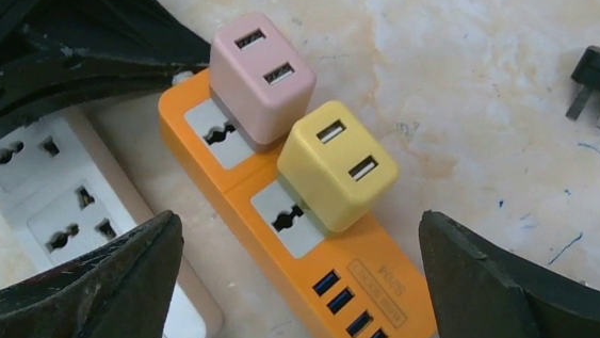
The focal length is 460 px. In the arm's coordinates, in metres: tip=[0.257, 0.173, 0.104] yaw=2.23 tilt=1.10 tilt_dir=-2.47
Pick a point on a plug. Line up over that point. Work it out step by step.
Plug: at (260, 75)
Where the gripper would land: (306, 235)
Offset right in the image: about -0.017 m
Offset up in the image: about 0.056 m
Image right, in the arm's axes = (cos(yaw), sin(yaw)) = (cos(2.23), sin(2.23)) = (-0.612, 0.790)
Image up, in the arm's axes = (-sin(yaw), cos(yaw)) = (-0.790, -0.612)
Move = offset right * image right + offset up * image up = -0.017 * (-0.612, 0.790) + 0.056 * (-0.790, -0.612) = (-0.034, -0.048) m
Goal = tip + move = (0.257, 0.173) + (-0.034, -0.048) = (0.223, 0.125) m
Length of the move = sqrt((-0.034)^2 + (-0.048)^2) = 0.059 m
Lined up to begin with (within 0.02 m)? 0.059 >= 0.02, so no
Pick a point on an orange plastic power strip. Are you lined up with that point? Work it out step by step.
Orange plastic power strip: at (373, 334)
Where the gripper would land: (306, 235)
Offset right in the image: about 0.029 m
Offset up in the image: about -0.041 m
Image right, in the arm's axes = (cos(yaw), sin(yaw)) = (cos(2.23), sin(2.23)) = (-0.612, 0.790)
Image up, in the arm's axes = (-sin(yaw), cos(yaw)) = (-0.790, -0.612)
Move = offset right * image right + offset up * image up = 0.029 * (-0.612, 0.790) + (-0.041) * (-0.790, -0.612) = (0.015, 0.048) m
Goal = tip + move = (0.257, 0.173) + (0.015, 0.048) = (0.272, 0.221) m
Length of the move = sqrt(0.015^2 + 0.048^2) = 0.050 m
Lined up (within 0.02 m)? 0.050 >= 0.02, so no
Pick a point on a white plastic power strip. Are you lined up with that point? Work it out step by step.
White plastic power strip: at (50, 174)
Where the gripper would land: (306, 235)
Offset right in the image: about -0.121 m
Offset up in the image: about 0.028 m
Image right, in the arm's axes = (cos(yaw), sin(yaw)) = (cos(2.23), sin(2.23)) = (-0.612, 0.790)
Image up, in the arm's axes = (-sin(yaw), cos(yaw)) = (-0.790, -0.612)
Move = offset right * image right + offset up * image up = -0.121 * (-0.612, 0.790) + 0.028 * (-0.790, -0.612) = (0.052, -0.113) m
Goal = tip + move = (0.257, 0.173) + (0.052, -0.113) = (0.309, 0.060) m
Length of the move = sqrt(0.052^2 + (-0.113)^2) = 0.124 m
Lined up (within 0.02 m)? 0.124 >= 0.02, so no
